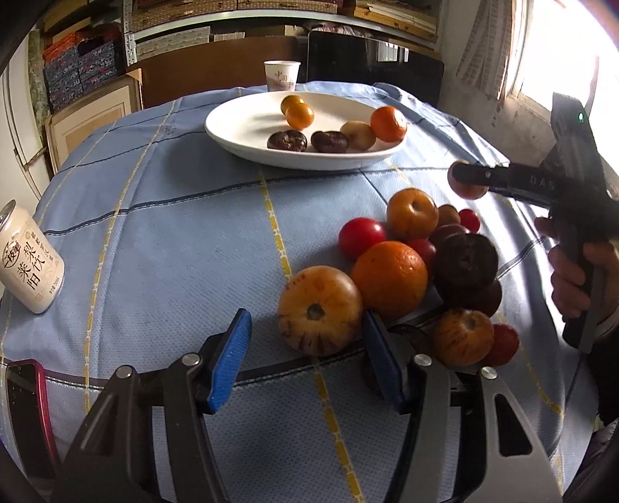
Under the convention that brightness falls off with distance from the lens in a depth image, which object shows up more brightly, the paper cup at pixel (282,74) or the orange-brown round fruit at pixel (321,304)?
the orange-brown round fruit
Someone ordered these by distance from the lens, farthest first: the orange-brown round fruit at pixel (321,304), then the paper cup. Is that wrong or correct?
wrong
